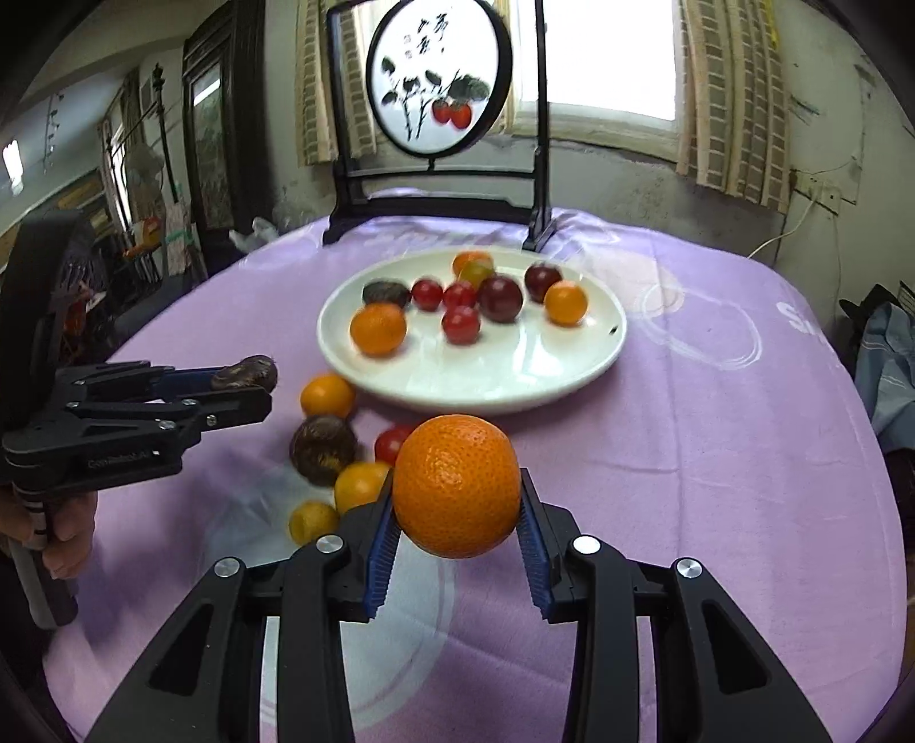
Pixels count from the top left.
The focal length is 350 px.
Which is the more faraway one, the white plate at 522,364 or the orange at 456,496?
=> The white plate.
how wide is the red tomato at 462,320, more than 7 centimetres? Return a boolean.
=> False
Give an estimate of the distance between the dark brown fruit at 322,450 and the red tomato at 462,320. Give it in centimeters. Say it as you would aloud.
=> Fourteen centimetres.
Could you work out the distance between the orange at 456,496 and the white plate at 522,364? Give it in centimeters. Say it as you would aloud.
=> Nineteen centimetres.
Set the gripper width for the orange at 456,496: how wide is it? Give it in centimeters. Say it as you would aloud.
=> Four centimetres.
